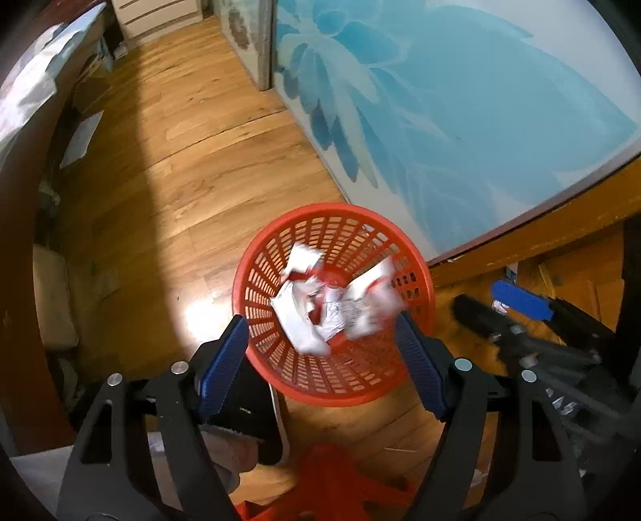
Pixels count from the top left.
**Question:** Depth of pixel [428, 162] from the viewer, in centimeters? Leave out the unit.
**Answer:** 31.1

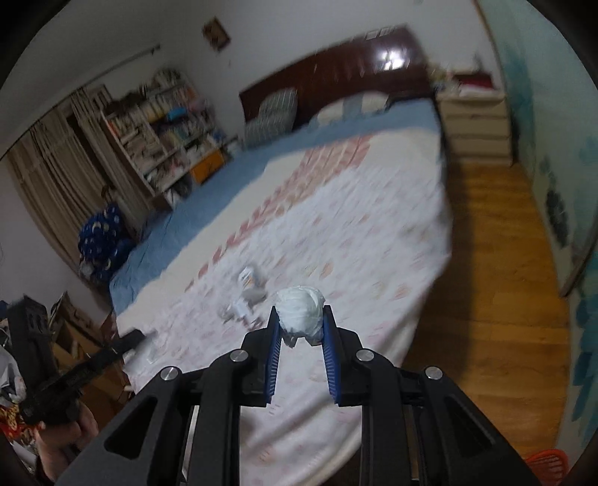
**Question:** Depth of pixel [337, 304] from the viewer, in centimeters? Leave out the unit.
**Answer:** 33.2

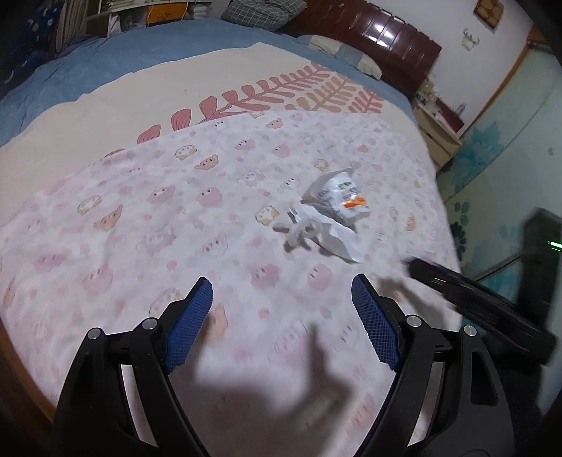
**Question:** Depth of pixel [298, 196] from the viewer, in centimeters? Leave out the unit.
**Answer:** 27.6

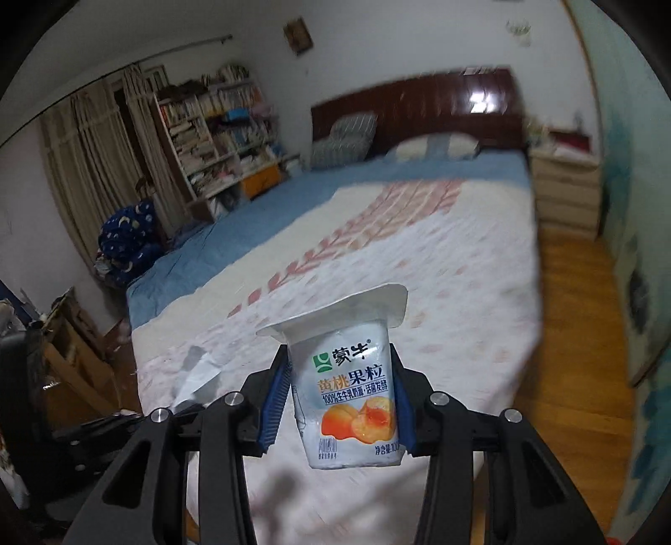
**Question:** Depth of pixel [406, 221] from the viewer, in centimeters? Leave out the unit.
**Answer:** 73.5

